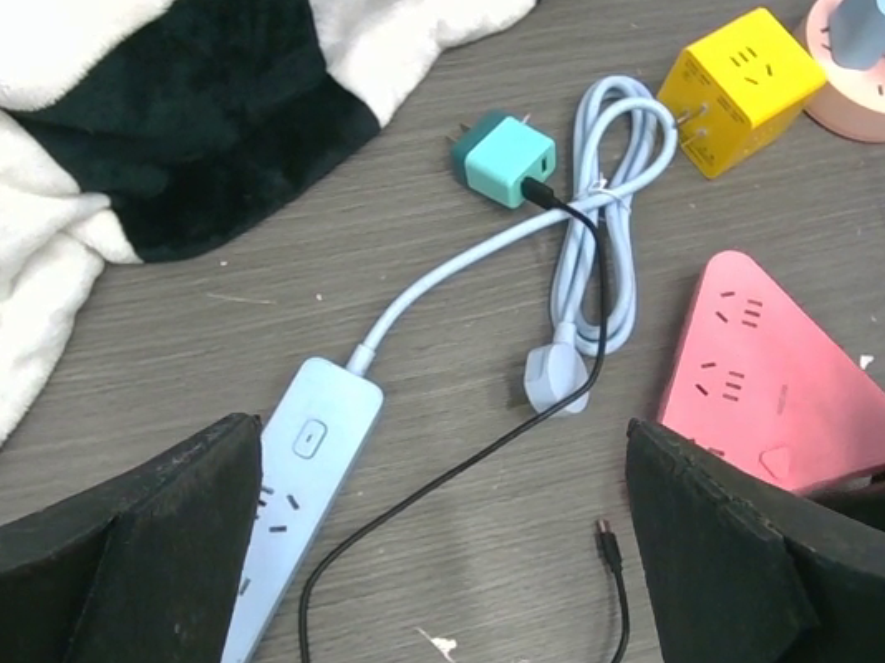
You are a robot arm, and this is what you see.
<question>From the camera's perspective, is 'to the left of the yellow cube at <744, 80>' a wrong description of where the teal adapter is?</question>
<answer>no</answer>
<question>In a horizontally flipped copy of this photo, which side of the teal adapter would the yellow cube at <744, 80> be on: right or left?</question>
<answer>left</answer>
